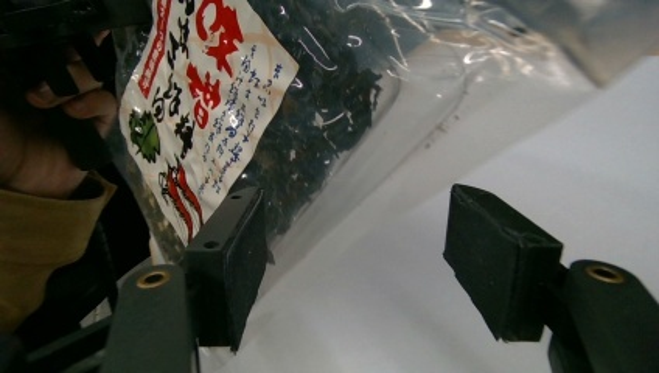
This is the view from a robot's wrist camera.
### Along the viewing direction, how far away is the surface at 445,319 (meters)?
0.215 m

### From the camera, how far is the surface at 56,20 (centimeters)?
16.5 cm

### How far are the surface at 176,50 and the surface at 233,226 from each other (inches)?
4.7 in

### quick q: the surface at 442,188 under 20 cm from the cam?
No

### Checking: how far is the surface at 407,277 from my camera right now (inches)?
9.7 in

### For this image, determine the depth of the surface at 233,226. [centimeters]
7.7 cm

